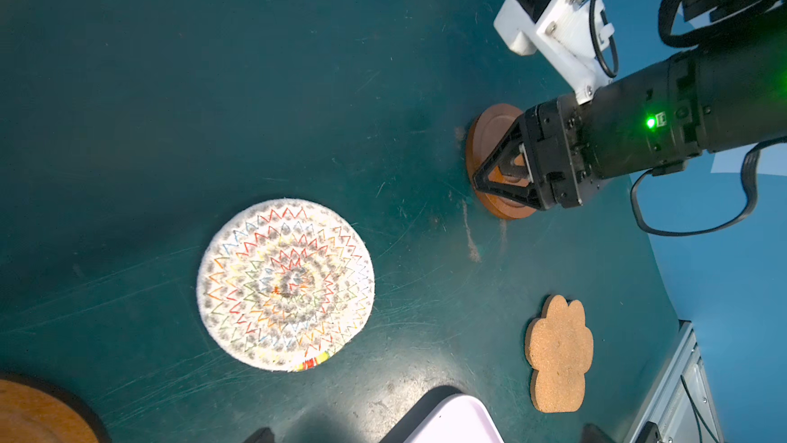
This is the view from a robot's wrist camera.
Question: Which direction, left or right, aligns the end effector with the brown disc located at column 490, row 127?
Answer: The answer is right.

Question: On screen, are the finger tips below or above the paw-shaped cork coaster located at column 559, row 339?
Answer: The finger tips appear below the paw-shaped cork coaster located at column 559, row 339 in the frame.

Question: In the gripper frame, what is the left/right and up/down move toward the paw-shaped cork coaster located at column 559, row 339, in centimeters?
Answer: It's 15.2 centimeters right and 13.4 centimeters down.

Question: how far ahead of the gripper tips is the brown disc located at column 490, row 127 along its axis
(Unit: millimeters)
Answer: Approximately 252 millimeters.

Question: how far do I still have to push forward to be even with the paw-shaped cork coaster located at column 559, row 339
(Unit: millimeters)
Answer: 205 millimeters forward.

